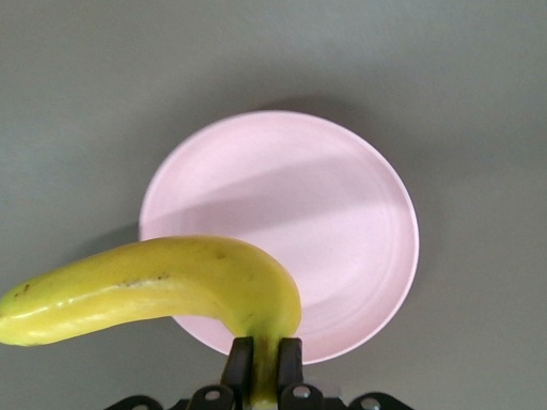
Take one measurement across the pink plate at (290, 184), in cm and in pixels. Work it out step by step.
Real size ≈ 19.5 cm
Edges: (186, 140), (402, 302)
Size in pixels = √((402 - 186)² + (302 - 140)²) = 270 px
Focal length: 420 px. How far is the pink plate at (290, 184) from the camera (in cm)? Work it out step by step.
Depth = focal length × real size / size in pixels = 420 × 19.5 / 270 = 30.3 cm
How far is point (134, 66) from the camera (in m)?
0.285
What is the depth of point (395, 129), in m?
0.291
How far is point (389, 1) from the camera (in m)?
0.264
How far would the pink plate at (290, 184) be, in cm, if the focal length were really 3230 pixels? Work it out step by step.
Depth = focal length × real size / size in pixels = 3230 × 19.5 / 270 = 233.3 cm
